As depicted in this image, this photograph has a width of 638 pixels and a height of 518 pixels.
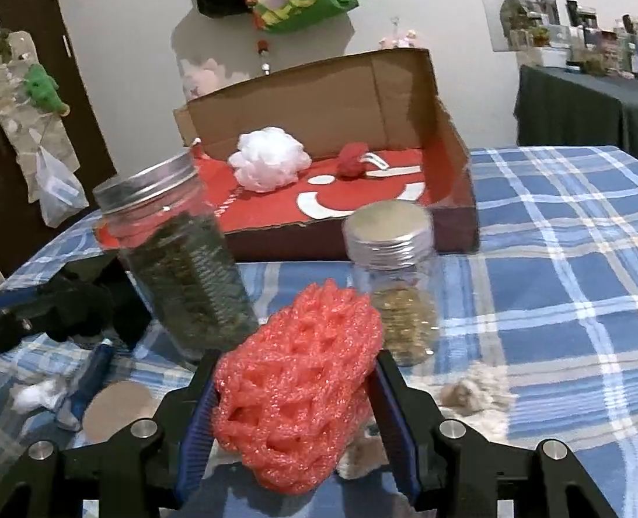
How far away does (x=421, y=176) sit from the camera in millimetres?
388

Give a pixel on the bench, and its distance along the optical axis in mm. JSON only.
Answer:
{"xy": [590, 268], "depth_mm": 201}

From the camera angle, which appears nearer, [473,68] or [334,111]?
[334,111]

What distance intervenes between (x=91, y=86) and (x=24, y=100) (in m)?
0.421

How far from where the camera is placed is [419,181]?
375 mm

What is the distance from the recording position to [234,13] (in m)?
1.031

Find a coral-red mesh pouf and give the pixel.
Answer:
(298, 385)

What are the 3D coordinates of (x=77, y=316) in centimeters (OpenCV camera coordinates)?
(-12.7, 3.0, 15.8)

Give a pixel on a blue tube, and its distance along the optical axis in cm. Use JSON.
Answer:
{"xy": [84, 379], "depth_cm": 20.1}

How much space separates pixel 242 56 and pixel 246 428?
55.61 inches

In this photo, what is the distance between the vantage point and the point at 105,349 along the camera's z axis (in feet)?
0.746

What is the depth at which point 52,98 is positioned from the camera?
1.085m

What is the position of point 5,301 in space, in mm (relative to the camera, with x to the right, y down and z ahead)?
(-175, 23, 144)

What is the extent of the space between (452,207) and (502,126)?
1195mm

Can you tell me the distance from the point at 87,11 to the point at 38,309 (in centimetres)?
180.3

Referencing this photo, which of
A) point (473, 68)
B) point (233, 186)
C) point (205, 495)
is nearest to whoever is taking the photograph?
point (205, 495)

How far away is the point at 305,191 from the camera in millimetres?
415

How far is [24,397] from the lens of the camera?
7.21 inches

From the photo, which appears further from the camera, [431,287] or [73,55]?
[73,55]

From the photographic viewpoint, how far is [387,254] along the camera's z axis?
0.150m
